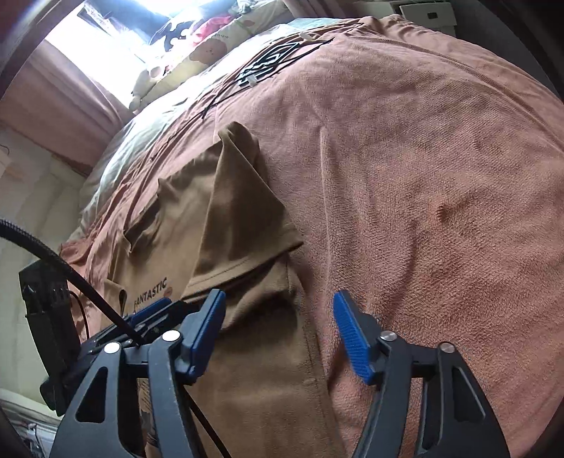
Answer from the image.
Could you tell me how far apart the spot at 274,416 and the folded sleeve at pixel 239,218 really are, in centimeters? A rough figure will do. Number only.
16
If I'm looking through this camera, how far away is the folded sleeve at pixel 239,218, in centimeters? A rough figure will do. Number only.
18
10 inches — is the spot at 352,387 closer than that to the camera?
Yep
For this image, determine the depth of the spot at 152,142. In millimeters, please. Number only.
592
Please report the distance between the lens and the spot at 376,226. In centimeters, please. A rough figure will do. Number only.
15
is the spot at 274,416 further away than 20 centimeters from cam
Nope
